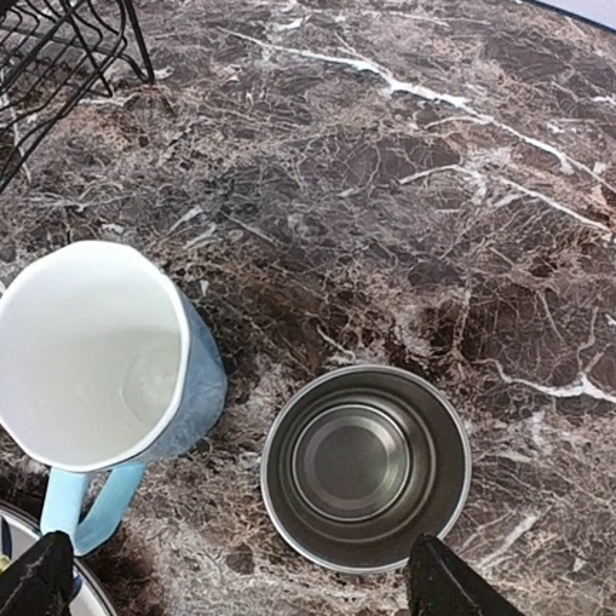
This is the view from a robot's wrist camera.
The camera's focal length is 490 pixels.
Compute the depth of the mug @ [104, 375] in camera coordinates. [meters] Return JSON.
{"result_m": 0.245}
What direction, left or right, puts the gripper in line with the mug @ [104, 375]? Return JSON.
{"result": "left"}
